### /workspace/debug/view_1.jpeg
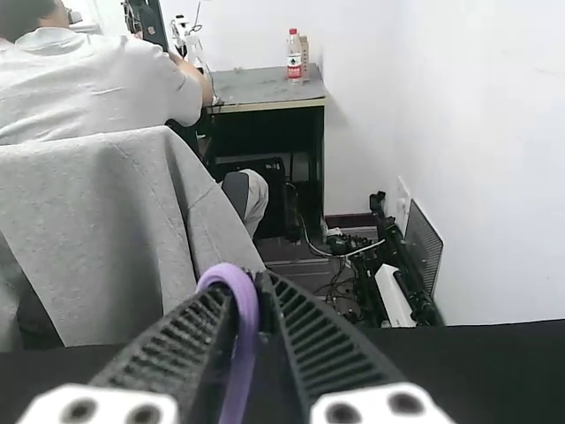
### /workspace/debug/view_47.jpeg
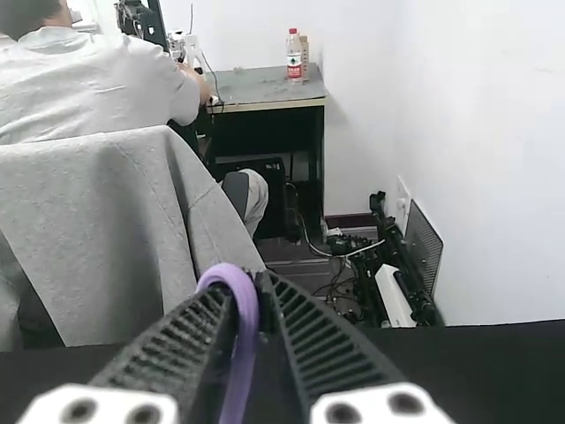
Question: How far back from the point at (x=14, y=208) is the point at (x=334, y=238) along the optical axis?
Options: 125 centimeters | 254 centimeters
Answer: 125 centimeters

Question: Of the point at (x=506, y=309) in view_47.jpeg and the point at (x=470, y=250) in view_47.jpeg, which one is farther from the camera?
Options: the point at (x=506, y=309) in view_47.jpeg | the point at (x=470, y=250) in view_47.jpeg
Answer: the point at (x=470, y=250) in view_47.jpeg

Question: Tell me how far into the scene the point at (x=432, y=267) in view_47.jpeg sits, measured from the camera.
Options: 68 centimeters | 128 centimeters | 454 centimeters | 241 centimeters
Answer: 128 centimeters

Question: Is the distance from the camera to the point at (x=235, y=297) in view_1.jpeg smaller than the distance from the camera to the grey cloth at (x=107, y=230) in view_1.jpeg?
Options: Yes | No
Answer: Yes

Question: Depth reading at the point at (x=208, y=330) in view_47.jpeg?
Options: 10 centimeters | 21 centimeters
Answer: 10 centimeters

